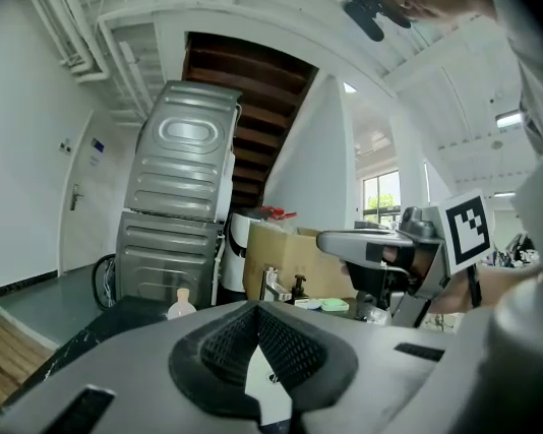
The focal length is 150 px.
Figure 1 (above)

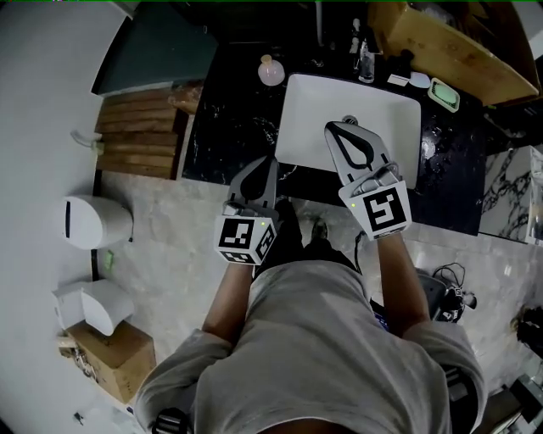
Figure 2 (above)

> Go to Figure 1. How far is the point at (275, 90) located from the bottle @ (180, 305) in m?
Approximately 1.90 m.
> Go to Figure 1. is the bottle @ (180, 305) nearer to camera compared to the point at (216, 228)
yes
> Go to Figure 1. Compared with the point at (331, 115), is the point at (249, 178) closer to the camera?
no
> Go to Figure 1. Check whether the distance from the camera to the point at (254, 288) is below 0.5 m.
no
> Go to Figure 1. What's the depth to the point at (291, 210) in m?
Around 1.71 m.
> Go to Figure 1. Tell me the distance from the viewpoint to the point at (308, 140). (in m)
Its depth is about 1.53 m.
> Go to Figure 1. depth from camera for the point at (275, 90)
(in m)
Close to 1.38 m.
